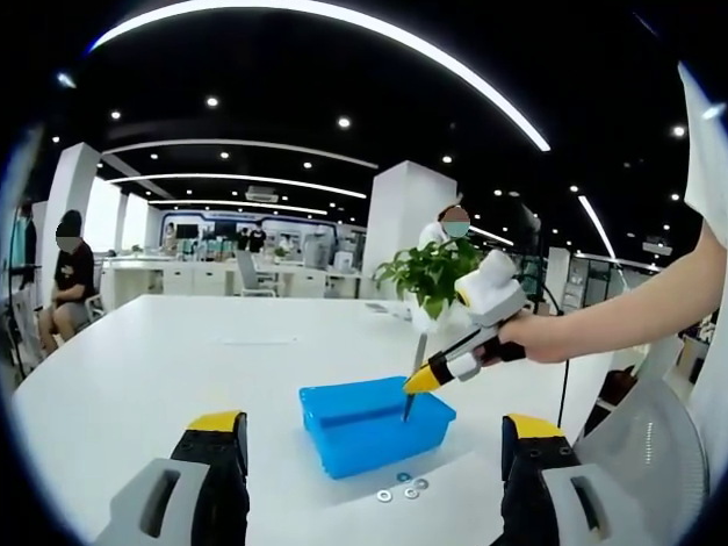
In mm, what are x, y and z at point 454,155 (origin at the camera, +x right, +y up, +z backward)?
(1215, 1664, -2953)

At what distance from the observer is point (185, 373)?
332 mm

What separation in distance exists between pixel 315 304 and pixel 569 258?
229.22 inches

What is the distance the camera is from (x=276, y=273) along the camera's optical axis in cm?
270.0

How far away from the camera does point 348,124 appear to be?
2696 mm

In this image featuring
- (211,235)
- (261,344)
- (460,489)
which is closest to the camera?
(460,489)

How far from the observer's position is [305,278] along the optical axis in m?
2.738

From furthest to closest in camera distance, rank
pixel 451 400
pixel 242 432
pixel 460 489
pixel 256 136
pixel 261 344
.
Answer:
pixel 256 136
pixel 261 344
pixel 451 400
pixel 460 489
pixel 242 432

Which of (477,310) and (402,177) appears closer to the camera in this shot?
(477,310)

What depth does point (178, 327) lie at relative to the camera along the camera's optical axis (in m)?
0.534

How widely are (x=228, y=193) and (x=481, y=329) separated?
5696 mm

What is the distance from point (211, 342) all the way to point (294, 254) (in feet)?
15.015

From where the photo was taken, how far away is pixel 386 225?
134.20 inches

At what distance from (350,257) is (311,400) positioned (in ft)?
10.789

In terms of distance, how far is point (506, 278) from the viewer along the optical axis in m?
0.243

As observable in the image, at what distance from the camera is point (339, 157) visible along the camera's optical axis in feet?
11.631

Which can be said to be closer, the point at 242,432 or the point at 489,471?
the point at 242,432

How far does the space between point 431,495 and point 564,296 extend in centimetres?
602.4

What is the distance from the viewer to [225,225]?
453.3 cm

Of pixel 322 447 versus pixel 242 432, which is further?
pixel 322 447

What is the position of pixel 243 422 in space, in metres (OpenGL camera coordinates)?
(-0.057, -0.067, -0.088)

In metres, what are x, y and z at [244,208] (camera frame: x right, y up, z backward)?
(-2.575, 1.438, -4.728)

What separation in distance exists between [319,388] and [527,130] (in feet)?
8.277
